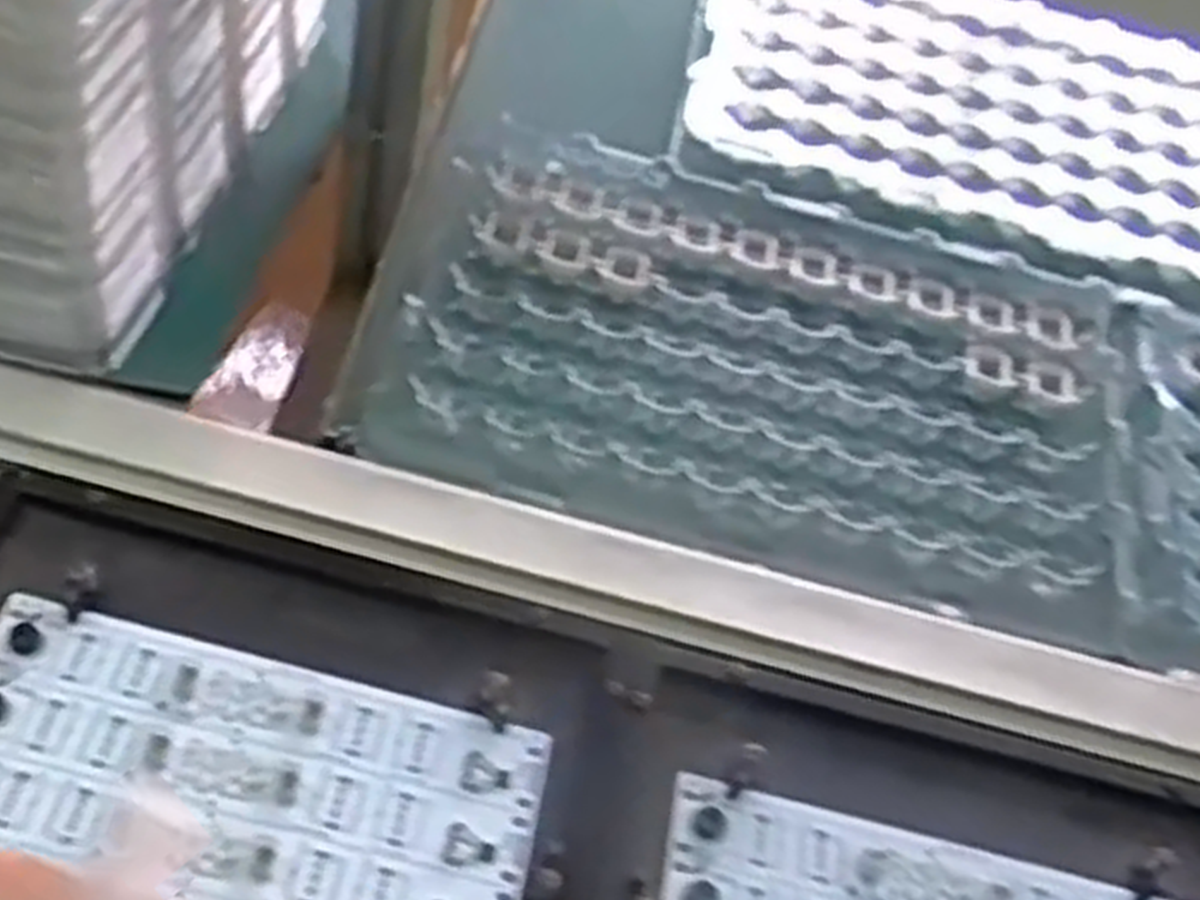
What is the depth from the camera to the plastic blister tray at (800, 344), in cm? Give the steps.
Opposite edges: (413, 293), (1116, 507)
Real size parallel to the image plane ≈ 34.7 cm
Size in the image = √((1116 - 413)² + (507 - 293)²) = 735 px
Focal length ≈ 1320 px
Depth = focal length × real size / size in the image = 1320 × 34.7 / 735 = 62.3 cm
